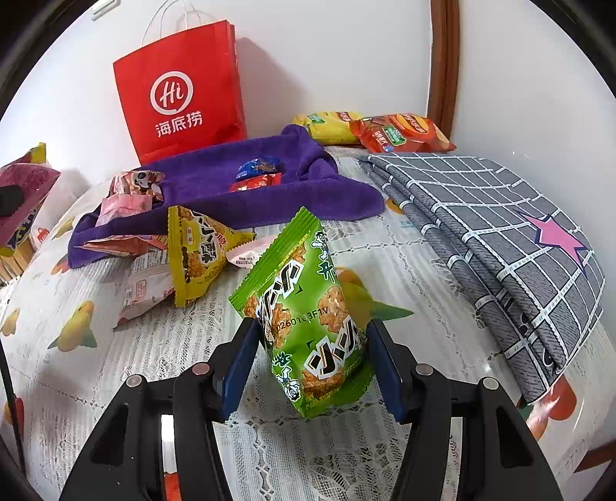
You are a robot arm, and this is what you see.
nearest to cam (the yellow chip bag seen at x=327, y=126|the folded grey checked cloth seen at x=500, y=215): folded grey checked cloth
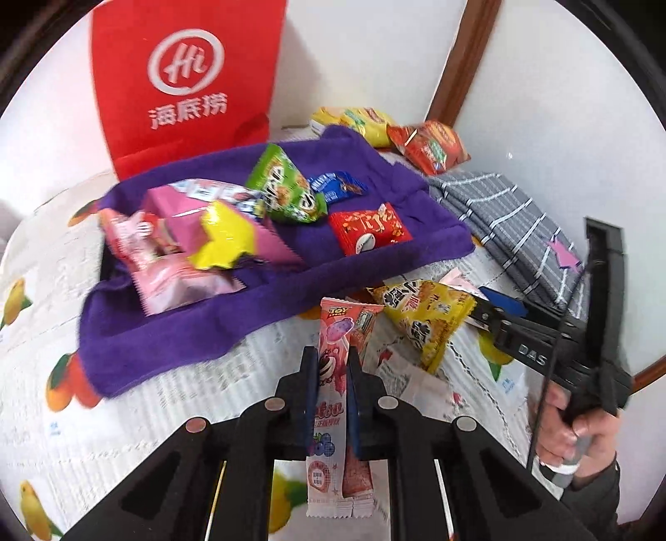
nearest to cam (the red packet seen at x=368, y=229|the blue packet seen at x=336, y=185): red packet
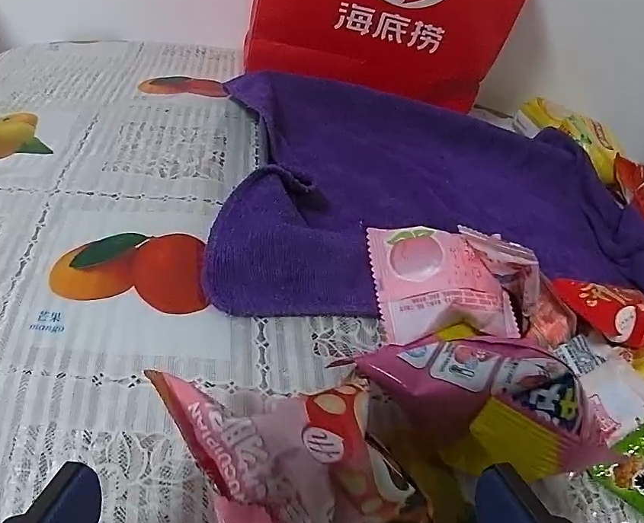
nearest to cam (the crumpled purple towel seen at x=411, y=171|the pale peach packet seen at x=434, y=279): pale peach packet
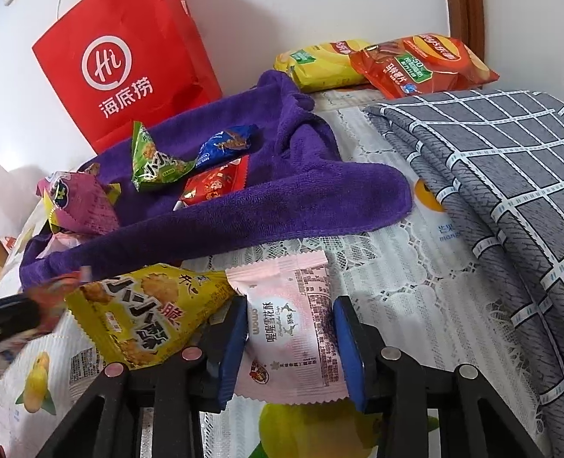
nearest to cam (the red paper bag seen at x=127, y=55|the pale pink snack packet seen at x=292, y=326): pale pink snack packet
